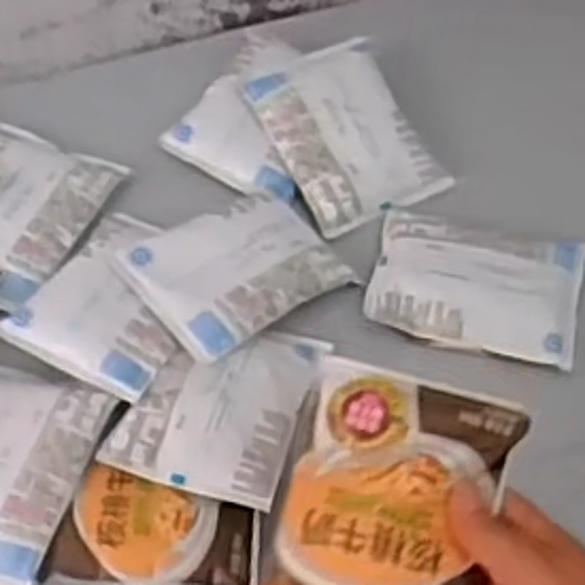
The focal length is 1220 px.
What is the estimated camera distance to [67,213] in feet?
2.586

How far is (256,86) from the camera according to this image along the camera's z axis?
0.831 metres

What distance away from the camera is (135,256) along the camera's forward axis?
2.470 ft

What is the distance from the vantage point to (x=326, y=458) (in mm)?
547

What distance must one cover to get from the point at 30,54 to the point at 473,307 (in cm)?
36.1

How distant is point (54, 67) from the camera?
877 millimetres

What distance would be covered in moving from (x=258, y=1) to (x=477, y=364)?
1.092ft

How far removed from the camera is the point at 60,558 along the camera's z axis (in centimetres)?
65.4

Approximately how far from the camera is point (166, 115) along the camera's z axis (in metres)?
0.843

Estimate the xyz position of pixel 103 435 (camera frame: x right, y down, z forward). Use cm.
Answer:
(-10.6, 8.0, 68.3)

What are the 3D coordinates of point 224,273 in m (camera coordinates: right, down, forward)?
(-0.041, -0.011, 0.744)

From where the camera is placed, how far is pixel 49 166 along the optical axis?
0.808 m

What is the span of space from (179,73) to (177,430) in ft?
0.971

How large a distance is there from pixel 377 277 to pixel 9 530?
10.79 inches

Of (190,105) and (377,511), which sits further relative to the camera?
(190,105)

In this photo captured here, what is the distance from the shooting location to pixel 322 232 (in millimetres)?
797

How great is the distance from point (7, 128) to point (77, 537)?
0.313 m

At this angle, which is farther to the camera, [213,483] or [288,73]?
[288,73]

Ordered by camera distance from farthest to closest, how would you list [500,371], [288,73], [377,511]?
[288,73] > [500,371] > [377,511]

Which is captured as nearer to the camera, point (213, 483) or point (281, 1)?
point (213, 483)

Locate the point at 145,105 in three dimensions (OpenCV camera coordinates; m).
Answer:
(-0.101, -0.129, 0.850)

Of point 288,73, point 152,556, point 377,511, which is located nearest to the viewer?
point 377,511

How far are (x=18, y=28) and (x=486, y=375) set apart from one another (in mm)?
396
